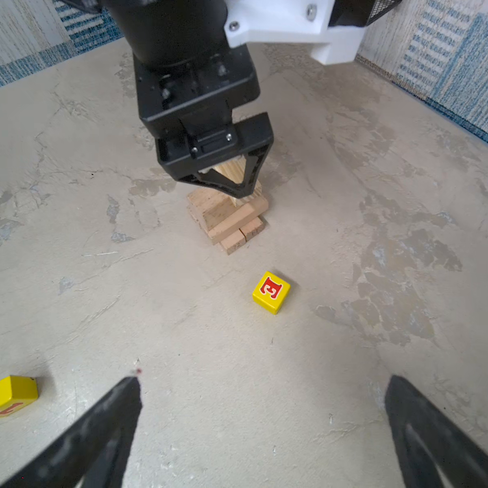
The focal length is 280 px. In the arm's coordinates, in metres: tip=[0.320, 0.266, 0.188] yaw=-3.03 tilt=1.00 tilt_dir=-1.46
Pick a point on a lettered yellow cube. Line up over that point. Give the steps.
Lettered yellow cube: pixel (12, 393)
Where the gripper would land: (260, 407)
Offset right in the picture ≈ -0.200 m
Offset up in the picture ≈ 0.009 m
Picture right, in the arm's axes = (cos(yaw), sin(yaw)) = (cos(-3.03), sin(-3.03)) = (-0.994, -0.111)
Picture up, in the arm's axes = (-sin(yaw), cos(yaw)) = (0.111, -0.994)
Move = offset right · picture right + offset up · picture up = -0.200 · (-0.994, -0.111) + 0.009 · (0.111, -0.994) = (0.200, 0.013) m
Target = tip + move = (0.320, 0.266) + (0.200, 0.013) = (0.520, 0.279) m
Length of the move = √(0.200² + 0.013²) = 0.200 m
Lined up to begin with (within 0.02 m)? 0.200 ≥ 0.02, so no
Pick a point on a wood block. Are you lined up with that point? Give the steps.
Wood block: pixel (253, 207)
Where the gripper would land: (260, 407)
Offset right in the picture ≈ -0.007 m
Offset up in the picture ≈ 0.178 m
Picture right, in the arm's axes = (cos(yaw), sin(yaw)) = (cos(-3.03), sin(-3.03)) = (-0.994, -0.111)
Picture up, in the arm's axes = (-sin(yaw), cos(yaw)) = (0.111, -0.994)
Move = offset right · picture right + offset up · picture up = -0.007 · (-0.994, -0.111) + 0.178 · (0.111, -0.994) = (0.027, -0.176) m
Target = tip + move = (0.320, 0.266) + (0.027, -0.176) = (0.347, 0.090) m
Length of the move = √(0.027² + (-0.176)²) = 0.178 m
Lined up (within 0.02 m)? 0.178 ≥ 0.02, so no
